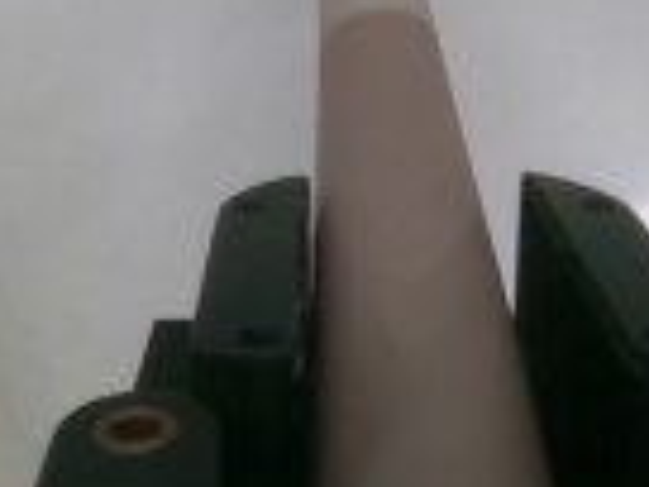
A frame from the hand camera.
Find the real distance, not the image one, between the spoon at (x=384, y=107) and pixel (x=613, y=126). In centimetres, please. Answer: Roughly 8.3 centimetres.
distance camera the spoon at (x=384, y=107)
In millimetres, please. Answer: The spoon at (x=384, y=107) sits about 120 millimetres away.
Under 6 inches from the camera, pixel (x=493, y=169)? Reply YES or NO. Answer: NO
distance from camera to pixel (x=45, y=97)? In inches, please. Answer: Depth: 7.5 inches.
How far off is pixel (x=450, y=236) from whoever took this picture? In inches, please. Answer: About 3.9 inches from the camera.
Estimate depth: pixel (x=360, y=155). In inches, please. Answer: The depth is 4.4 inches.
